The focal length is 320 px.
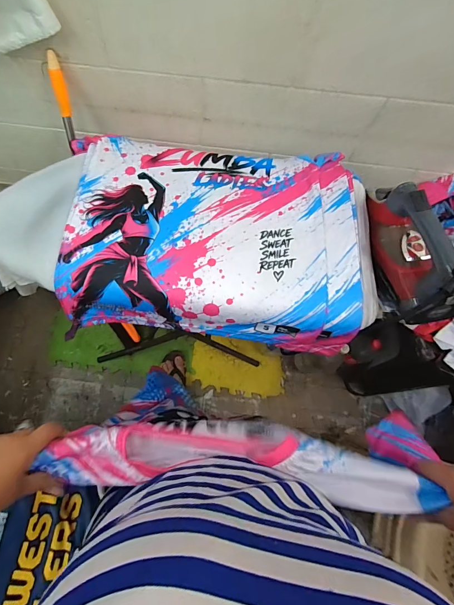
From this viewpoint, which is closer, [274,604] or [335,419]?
[274,604]

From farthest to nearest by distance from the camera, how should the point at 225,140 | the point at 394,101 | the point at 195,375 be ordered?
the point at 195,375 > the point at 225,140 > the point at 394,101

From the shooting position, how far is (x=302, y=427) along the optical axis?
1.266 meters

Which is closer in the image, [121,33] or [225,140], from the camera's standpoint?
[121,33]

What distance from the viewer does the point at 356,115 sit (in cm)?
74.0

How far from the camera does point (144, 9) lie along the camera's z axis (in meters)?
0.536

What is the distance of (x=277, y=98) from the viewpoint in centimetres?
70.2

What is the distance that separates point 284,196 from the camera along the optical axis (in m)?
0.642

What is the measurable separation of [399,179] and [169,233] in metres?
0.714

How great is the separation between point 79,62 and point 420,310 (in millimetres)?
833

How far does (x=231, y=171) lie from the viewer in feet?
2.107

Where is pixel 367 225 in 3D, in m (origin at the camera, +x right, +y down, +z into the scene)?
(0.271, -0.159, 0.657)

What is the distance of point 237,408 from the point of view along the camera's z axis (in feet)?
4.128

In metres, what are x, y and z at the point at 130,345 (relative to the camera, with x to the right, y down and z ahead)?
(-0.381, 0.155, 1.242)

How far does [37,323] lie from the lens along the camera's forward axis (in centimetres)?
121.9

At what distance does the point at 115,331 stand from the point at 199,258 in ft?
2.597

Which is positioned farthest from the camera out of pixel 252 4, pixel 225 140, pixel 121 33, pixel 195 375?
pixel 195 375

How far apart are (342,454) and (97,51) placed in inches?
33.38

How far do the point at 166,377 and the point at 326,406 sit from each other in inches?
25.33

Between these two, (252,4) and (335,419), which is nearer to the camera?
(252,4)

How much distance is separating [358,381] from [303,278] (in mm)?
836

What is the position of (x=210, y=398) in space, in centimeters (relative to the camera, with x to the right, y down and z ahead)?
(-7.5, 34.2, 125.2)

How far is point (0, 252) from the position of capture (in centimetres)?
62.5
